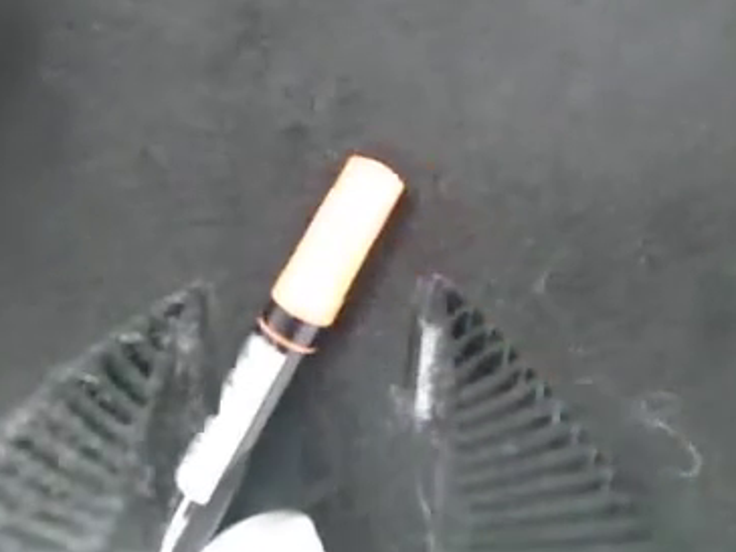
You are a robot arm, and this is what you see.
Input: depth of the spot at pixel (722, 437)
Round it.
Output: Somewhere near 6 in.
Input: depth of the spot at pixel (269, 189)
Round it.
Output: Somewhere near 6 in.
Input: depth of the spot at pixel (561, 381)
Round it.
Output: Somewhere near 6 in.
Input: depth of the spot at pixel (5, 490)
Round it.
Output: Somewhere near 4 in.
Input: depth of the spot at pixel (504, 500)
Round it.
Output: Somewhere near 4 in.
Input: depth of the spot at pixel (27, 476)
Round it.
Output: Somewhere near 4 in.
